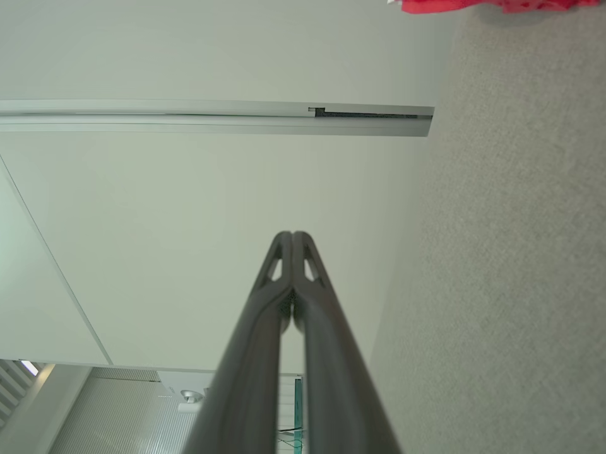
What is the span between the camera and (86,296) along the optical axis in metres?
1.003

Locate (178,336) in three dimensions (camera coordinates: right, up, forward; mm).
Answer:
(-455, -401, 1127)

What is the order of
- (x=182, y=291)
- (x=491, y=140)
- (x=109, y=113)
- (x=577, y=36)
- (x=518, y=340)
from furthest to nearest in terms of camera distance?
(x=182, y=291) → (x=109, y=113) → (x=491, y=140) → (x=518, y=340) → (x=577, y=36)

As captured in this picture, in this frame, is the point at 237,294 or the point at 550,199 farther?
the point at 237,294

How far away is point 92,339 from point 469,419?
1300 mm

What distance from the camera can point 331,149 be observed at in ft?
2.250

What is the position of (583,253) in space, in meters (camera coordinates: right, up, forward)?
(0.140, -0.013, 0.153)

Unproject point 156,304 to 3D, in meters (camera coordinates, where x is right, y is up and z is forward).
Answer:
(-0.487, -0.259, 1.023)

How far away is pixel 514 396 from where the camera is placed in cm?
19.9

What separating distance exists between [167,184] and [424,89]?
1.996 ft

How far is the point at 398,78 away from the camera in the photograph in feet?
1.967

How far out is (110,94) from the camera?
62.3 cm

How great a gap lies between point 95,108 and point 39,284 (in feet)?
2.200

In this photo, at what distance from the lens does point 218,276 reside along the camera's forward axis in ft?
3.066

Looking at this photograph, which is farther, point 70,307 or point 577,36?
point 70,307

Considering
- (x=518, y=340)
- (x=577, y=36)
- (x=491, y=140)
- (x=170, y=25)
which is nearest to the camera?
(x=577, y=36)

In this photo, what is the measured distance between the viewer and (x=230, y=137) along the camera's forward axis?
0.674m

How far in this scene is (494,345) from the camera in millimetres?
220

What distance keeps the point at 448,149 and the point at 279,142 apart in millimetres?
432

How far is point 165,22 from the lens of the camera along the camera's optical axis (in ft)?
1.784

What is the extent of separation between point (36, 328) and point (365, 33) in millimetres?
1415

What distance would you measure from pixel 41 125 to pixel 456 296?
865 mm
